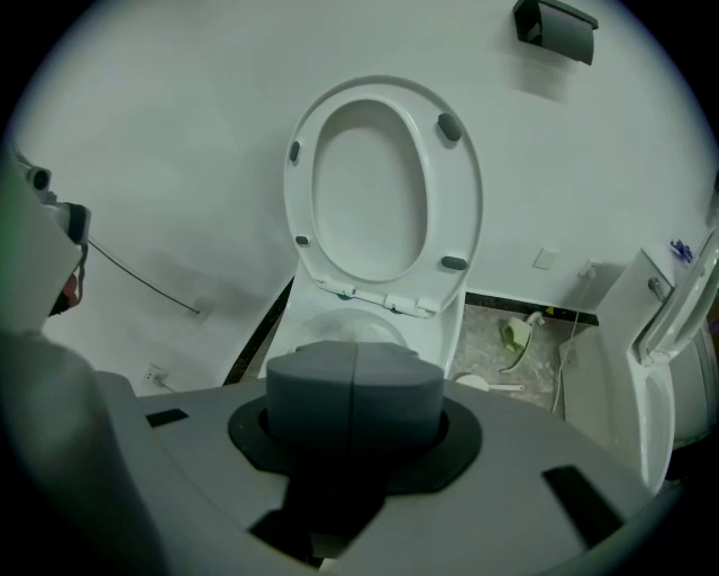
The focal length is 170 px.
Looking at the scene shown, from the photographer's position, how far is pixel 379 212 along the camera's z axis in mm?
293

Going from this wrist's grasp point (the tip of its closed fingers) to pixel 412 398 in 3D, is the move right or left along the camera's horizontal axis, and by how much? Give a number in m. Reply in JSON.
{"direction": "right", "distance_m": 0.026}

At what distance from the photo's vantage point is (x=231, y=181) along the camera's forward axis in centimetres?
59.2

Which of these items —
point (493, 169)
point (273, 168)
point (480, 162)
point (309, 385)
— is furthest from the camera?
point (273, 168)

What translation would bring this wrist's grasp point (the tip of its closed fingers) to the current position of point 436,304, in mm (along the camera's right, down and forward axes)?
(156, -18, 203)

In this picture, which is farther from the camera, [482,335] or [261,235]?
[261,235]

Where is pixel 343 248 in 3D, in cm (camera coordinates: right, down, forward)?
(-3.5, -8.2, 35.9)

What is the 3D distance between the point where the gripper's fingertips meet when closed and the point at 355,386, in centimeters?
5.9

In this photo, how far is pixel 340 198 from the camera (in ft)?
1.003

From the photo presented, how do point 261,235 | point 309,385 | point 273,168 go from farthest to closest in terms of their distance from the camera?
point 261,235
point 273,168
point 309,385

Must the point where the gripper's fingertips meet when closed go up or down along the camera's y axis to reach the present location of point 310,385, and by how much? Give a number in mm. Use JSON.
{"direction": "up", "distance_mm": 19}

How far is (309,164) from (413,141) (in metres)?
0.189

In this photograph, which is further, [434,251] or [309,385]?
[434,251]

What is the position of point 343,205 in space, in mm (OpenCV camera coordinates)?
(-32, -158, 312)

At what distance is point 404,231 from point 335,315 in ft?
0.923

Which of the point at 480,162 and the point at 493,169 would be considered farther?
the point at 493,169

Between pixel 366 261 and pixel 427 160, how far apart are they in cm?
21.8

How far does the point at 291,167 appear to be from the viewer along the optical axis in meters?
0.282

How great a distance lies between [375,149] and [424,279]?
0.778 feet

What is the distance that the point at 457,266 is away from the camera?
236 millimetres

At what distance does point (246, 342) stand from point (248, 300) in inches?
8.69

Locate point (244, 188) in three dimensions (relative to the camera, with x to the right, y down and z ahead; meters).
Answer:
(-0.555, -0.471, 0.657)

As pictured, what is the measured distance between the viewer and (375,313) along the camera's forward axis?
0.394m

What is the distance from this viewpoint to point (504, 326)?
0.628 metres

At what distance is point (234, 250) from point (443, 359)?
88.9 centimetres

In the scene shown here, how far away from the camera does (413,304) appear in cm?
33.8

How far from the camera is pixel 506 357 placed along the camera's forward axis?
578 millimetres
